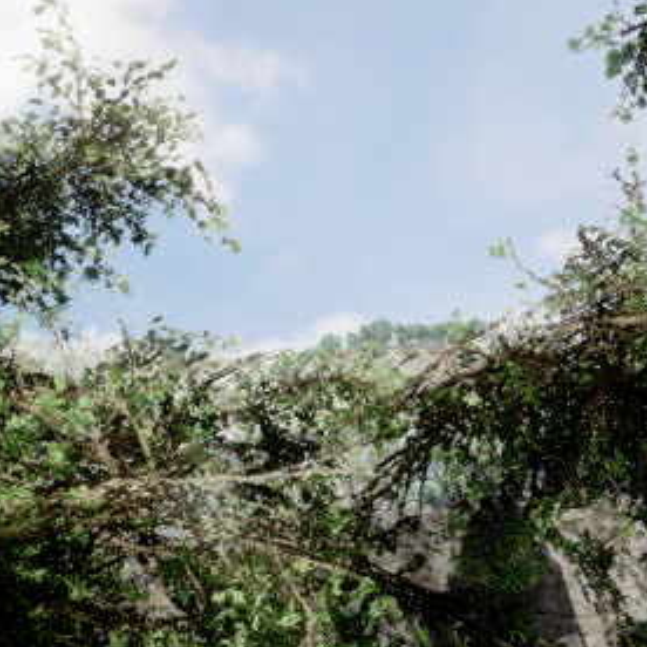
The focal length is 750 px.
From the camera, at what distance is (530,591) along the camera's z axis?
2615 cm

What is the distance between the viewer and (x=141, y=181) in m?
6.56

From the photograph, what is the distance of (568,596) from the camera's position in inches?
941

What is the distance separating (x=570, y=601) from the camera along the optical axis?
937 inches

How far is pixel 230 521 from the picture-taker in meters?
3.05
